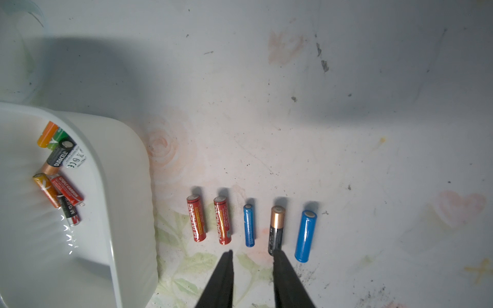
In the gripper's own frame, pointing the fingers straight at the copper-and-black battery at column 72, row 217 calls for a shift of 23.0cm left and 7.8cm down.
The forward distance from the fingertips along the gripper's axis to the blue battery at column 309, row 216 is 6.1cm.
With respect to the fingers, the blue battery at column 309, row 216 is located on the right.
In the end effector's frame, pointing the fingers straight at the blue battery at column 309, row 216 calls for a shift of 5.7cm right and 3.2cm down.
